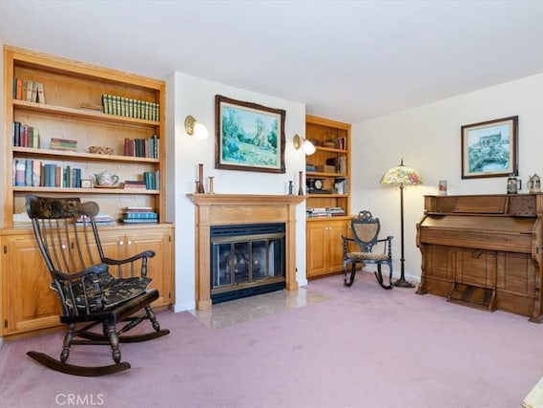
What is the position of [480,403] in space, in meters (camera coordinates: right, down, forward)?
(1.14, 1.08, 1.69)

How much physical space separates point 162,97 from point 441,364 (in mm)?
3475

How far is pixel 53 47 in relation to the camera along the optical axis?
265 cm

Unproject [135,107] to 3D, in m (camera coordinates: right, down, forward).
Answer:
(-1.44, -1.02, 3.25)

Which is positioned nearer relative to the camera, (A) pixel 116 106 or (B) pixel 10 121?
(B) pixel 10 121

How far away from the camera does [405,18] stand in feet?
7.35

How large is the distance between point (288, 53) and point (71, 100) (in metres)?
2.26

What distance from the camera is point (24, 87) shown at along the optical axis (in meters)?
2.75

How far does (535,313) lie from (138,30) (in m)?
4.26

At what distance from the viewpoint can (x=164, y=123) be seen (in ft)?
10.9

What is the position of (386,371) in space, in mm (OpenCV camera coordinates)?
(748, 1081, 2006)

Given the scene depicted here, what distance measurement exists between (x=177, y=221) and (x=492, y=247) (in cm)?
324

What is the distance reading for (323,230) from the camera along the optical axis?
4.58 m

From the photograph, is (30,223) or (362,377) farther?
(30,223)

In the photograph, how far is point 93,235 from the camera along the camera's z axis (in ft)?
8.88

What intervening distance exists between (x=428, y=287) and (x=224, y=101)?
3.28m

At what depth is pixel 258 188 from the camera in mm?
3793

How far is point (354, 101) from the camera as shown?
161 inches

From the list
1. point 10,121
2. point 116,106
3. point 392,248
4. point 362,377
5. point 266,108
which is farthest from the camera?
point 392,248

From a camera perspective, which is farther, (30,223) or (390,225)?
(390,225)

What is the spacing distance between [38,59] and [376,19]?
2.90m

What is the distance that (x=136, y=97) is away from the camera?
11.6ft

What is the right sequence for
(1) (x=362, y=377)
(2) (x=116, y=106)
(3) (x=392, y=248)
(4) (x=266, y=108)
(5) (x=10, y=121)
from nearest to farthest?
(1) (x=362, y=377), (5) (x=10, y=121), (2) (x=116, y=106), (4) (x=266, y=108), (3) (x=392, y=248)
